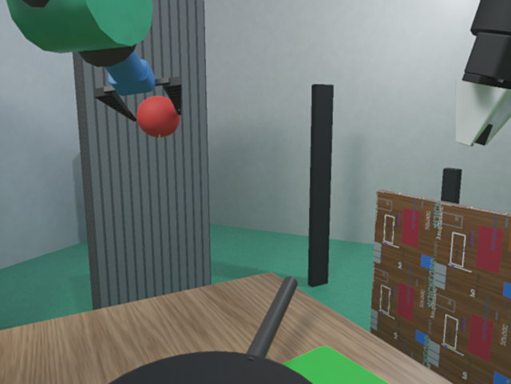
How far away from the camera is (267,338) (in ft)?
1.567

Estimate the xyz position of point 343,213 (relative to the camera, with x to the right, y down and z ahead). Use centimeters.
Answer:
(70.8, 17.0, 322.3)

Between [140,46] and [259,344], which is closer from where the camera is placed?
[259,344]

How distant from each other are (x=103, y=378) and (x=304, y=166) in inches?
114.74

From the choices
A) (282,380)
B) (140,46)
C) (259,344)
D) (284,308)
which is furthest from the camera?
(140,46)

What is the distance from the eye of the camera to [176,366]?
0.444 metres

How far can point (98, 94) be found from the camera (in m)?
0.639

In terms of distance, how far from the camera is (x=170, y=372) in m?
0.439

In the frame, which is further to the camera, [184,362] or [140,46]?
[140,46]

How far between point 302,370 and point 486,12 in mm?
420

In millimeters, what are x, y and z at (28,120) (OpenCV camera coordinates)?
(-1558, -490, 2756)

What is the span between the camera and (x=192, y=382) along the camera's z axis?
1.451 ft

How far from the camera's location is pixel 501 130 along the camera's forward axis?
104.96 inches

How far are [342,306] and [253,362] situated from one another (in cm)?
176.4

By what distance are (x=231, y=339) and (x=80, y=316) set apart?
0.830ft

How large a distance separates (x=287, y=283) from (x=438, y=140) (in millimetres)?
2630

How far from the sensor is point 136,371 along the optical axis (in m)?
0.423

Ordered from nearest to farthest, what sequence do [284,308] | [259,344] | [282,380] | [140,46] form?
[282,380] → [259,344] → [284,308] → [140,46]

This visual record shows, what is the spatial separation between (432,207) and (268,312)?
472 mm

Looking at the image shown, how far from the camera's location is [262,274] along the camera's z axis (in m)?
0.805

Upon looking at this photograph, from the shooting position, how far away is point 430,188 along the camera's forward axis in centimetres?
291.3

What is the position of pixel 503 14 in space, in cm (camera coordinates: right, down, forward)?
(18.0, -12.8, 29.1)

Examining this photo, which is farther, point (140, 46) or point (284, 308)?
point (140, 46)
